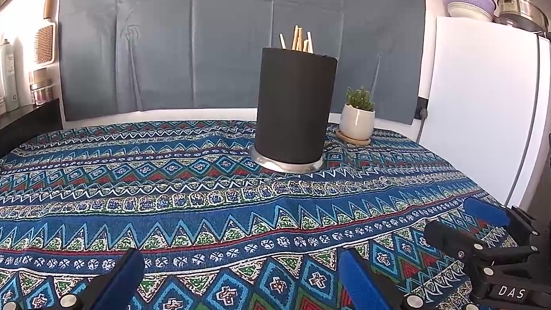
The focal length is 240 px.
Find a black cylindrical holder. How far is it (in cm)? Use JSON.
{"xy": [296, 80], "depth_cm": 27.7}
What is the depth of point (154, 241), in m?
0.198
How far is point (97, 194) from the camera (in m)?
0.252
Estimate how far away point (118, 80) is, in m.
0.537
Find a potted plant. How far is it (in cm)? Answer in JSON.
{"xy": [358, 114], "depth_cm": 44.9}
